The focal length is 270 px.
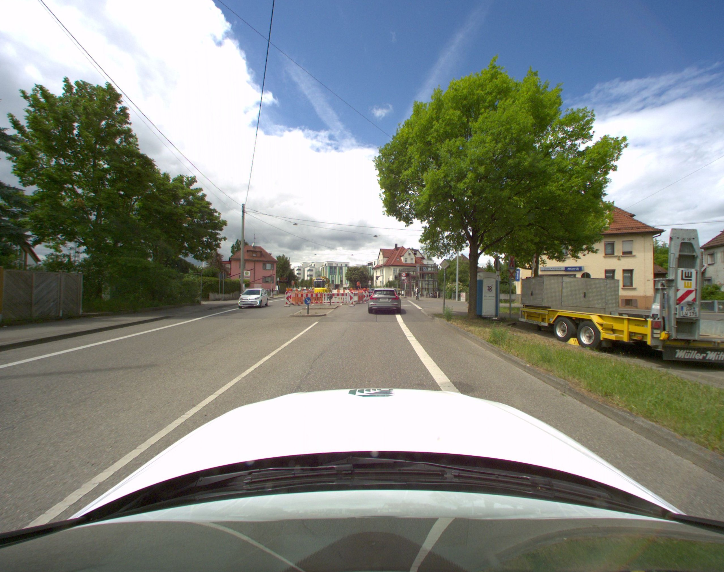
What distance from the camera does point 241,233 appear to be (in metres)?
34.5

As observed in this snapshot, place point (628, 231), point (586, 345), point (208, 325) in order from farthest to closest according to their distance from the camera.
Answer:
point (628, 231)
point (208, 325)
point (586, 345)

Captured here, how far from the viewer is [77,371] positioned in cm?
527

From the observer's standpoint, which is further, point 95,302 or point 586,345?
point 95,302

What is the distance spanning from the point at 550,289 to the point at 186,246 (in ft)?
84.7

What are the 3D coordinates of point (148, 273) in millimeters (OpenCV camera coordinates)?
(-12195, -742, 15943)

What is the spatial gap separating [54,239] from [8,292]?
7759 millimetres

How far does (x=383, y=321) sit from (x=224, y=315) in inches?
380

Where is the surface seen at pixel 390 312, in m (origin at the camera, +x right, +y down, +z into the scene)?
(1.65, 1.53, 15.84)

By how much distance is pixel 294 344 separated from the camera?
725 centimetres

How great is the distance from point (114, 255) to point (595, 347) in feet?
68.8

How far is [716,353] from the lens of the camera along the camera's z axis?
18.3 feet

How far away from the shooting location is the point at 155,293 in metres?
19.0

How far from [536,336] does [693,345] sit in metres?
3.22

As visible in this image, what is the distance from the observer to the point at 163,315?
50.3 feet

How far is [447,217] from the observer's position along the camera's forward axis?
9.77 m

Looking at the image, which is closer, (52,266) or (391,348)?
(391,348)

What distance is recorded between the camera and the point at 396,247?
77.5m

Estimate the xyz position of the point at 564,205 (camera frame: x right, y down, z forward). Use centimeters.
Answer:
(710, -277, 945)

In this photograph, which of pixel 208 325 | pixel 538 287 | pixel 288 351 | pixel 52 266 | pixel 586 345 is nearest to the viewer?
pixel 288 351

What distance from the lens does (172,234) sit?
57.0ft

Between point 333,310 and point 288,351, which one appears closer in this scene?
point 288,351

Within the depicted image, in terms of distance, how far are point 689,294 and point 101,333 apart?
16365mm
